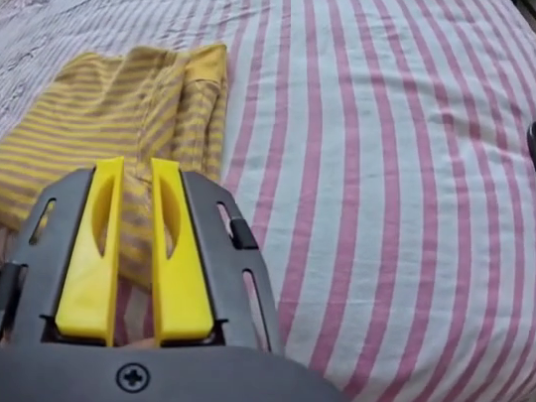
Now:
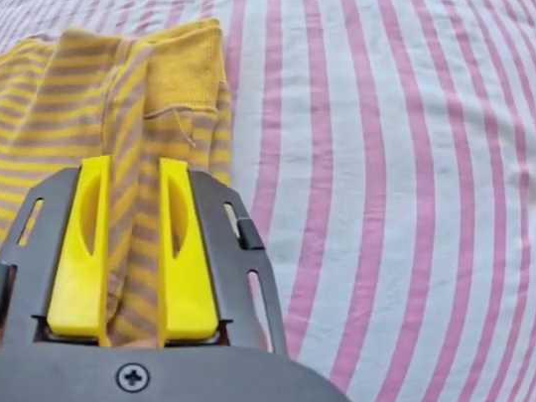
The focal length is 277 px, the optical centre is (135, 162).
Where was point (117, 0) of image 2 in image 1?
[157, 33]
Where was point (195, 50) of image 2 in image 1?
[206, 58]
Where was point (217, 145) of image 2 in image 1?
[216, 107]
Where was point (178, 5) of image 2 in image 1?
[199, 36]
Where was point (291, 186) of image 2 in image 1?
[261, 128]
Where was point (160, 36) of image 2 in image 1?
[185, 53]
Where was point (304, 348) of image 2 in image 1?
[272, 217]
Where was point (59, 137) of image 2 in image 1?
[116, 106]
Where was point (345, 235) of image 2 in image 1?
[295, 150]
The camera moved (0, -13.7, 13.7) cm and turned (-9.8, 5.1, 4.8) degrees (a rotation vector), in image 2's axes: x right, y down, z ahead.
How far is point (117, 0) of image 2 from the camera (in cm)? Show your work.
In image 1: (157, 33)
Lens distortion: too large to triangulate
Estimated depth ≈ 43.9 cm
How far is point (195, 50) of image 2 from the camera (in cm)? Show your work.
In image 1: (206, 58)
Lens distortion: too large to triangulate
Estimated depth ≈ 27.0 cm
